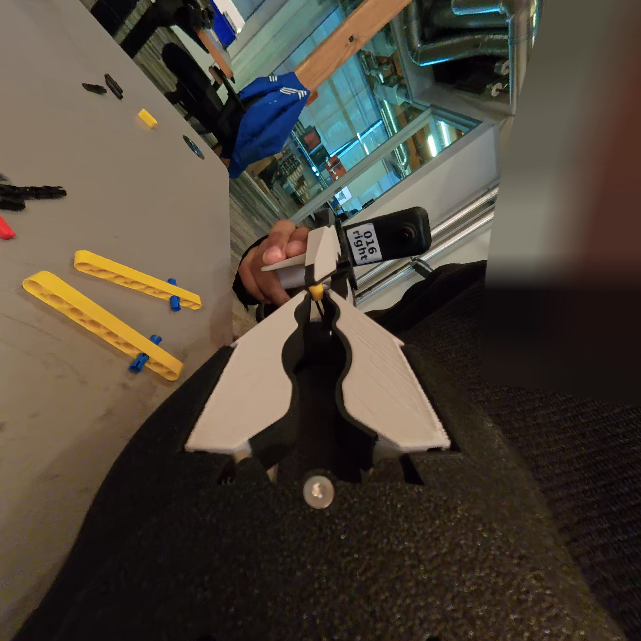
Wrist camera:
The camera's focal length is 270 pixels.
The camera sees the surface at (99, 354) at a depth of 12 cm.
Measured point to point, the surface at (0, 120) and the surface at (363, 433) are 23 cm apart.
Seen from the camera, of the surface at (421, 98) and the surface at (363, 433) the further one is the surface at (421, 98).
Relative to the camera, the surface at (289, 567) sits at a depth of 4 cm.
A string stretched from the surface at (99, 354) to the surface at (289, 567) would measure 12 cm.
